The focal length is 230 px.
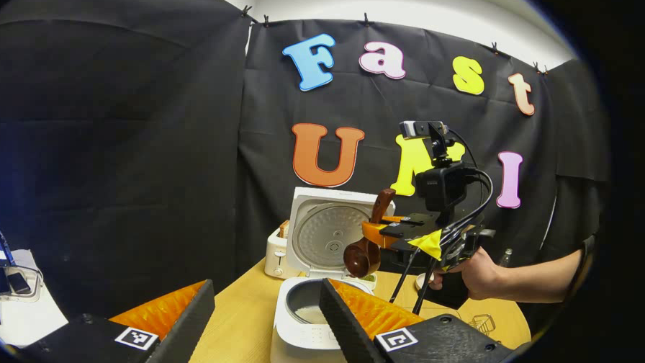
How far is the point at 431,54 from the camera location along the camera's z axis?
0.86 metres

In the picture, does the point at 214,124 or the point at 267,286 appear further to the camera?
the point at 214,124

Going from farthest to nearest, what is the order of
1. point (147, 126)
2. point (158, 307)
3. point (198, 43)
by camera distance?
point (198, 43) → point (147, 126) → point (158, 307)

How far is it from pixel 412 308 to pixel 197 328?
710 mm

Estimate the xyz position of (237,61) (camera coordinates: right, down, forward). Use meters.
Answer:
(-0.357, -0.632, 0.869)

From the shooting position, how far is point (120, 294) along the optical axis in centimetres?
47.5

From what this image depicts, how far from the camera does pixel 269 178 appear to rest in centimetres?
98.9

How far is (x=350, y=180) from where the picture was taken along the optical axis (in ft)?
3.19

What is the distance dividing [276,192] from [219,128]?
40.1cm

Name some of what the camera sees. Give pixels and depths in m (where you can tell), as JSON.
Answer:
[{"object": "round wooden table", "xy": [237, 346], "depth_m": 0.349}, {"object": "white rice cooker", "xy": [301, 346], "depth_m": 0.246}, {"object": "brown wooden spoon", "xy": [363, 255]}, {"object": "white toaster", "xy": [276, 255], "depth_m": 0.686}]

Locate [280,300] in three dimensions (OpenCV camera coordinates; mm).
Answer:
(-73, 271, 398)

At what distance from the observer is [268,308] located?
1.707 feet

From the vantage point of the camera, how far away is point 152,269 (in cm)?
61.2

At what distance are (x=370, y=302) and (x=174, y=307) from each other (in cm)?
10.7

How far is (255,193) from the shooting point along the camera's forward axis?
100.4cm

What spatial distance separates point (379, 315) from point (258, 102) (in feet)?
3.40

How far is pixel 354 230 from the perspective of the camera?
0.49 meters

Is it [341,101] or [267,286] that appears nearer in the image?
[267,286]
